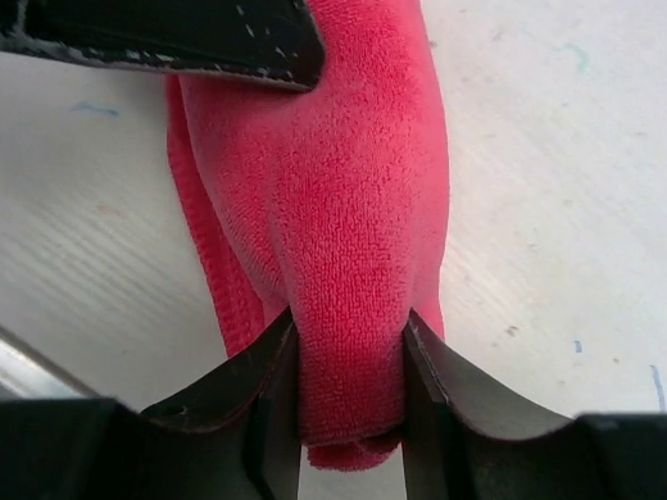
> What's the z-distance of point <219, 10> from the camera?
113 mm
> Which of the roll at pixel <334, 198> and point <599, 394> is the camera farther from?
Point <599, 394>
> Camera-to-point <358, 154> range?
126 mm
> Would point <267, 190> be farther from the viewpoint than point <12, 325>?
No
